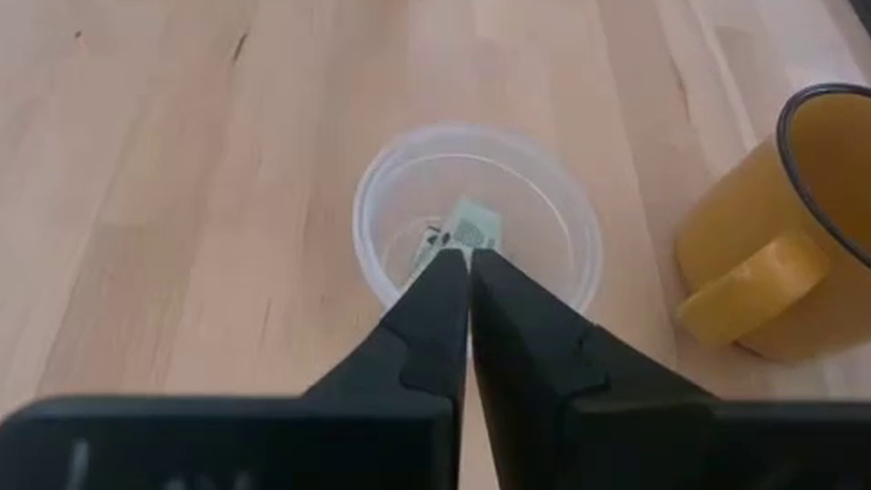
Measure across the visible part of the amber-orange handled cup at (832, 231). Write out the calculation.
Actual span ≈ 12.0 cm
Edge pixels: (832, 86), (832, 351)
Span in pixels = 351 - 86 = 265 px
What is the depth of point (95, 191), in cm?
27.4
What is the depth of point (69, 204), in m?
0.27
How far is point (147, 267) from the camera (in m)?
0.26
